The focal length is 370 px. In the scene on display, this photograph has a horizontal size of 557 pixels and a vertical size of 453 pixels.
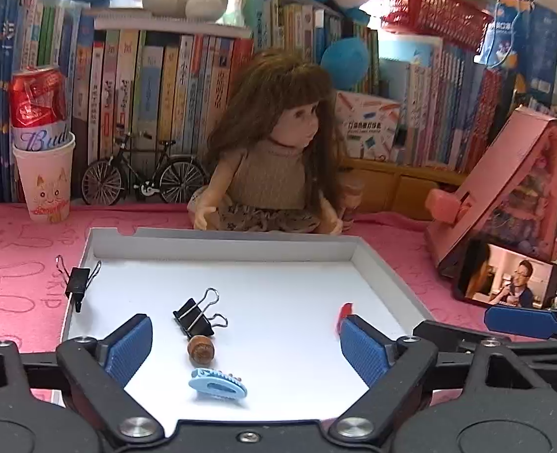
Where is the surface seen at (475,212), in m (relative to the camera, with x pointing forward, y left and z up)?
(0.425, -0.253, 0.019)

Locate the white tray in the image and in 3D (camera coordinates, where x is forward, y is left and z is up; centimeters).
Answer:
(380, 266), at (39.3, -11.2, -4.3)

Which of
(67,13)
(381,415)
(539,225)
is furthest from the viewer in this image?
(539,225)

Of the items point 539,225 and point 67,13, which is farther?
point 539,225

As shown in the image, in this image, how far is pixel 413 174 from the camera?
587mm

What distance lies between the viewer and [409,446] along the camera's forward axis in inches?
2.07

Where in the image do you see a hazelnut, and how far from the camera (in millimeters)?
(202, 350), 249 millimeters

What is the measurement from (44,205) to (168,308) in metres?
0.212

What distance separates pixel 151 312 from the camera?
11.48 inches

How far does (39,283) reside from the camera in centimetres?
28.6

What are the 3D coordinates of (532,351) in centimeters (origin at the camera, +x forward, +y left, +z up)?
(12.9, -11.5, -5.5)

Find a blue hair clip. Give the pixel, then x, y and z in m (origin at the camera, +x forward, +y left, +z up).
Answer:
(217, 383), at (0.226, 0.039, -0.104)

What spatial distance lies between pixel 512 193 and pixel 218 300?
0.386 meters

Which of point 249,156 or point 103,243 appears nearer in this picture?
point 103,243

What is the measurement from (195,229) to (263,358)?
0.504 ft

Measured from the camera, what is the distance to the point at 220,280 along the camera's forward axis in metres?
0.354

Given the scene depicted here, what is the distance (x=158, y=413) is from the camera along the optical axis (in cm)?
20.7

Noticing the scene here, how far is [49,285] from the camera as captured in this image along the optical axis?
290mm

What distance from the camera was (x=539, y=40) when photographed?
54.1 cm

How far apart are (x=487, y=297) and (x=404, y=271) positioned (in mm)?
118
